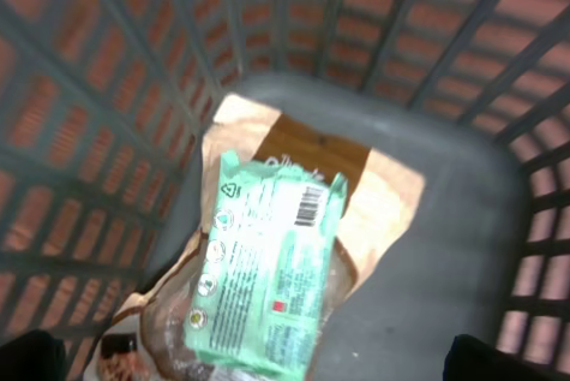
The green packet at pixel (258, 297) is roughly 6.8 cm across.
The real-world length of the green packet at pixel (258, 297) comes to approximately 11.9 cm.
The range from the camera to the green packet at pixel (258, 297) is 22.0 cm.
